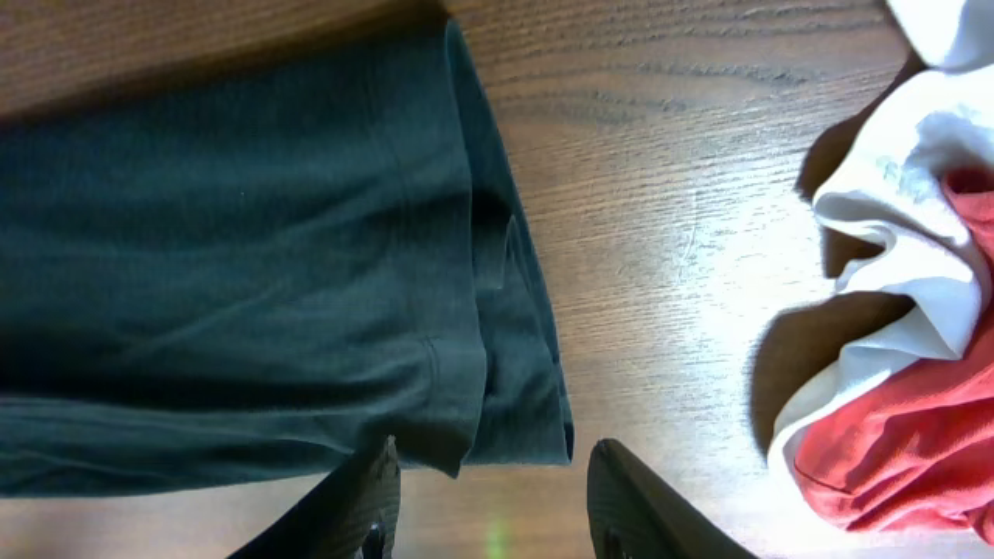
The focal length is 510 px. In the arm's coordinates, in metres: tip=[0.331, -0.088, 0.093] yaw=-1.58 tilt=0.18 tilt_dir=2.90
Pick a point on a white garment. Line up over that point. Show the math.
White garment: at (926, 134)
Where the gripper would land: (506, 216)
Gap right in the picture ≈ 0.125 m
Gap up in the picture ≈ 0.033 m
Picture right, in the arm's axes = (cos(yaw), sin(yaw)) = (cos(-1.58), sin(-1.58)) = (-0.009, -1.000)
Picture up, in the arm's axes = (-sin(yaw), cos(yaw)) = (1.000, -0.009)
Move = gap right × picture right + gap up × picture up = 0.125 × (-0.009, -1.000) + 0.033 × (1.000, -0.009) = (0.032, -0.125) m
Target = tip + move = (0.331, -0.088) + (0.032, -0.125) = (0.363, -0.213) m
Distance to move = √(0.032² + (-0.125)²) = 0.129 m
Lined up before moving (within 0.02 m)? 0.129 ≥ 0.02, so no
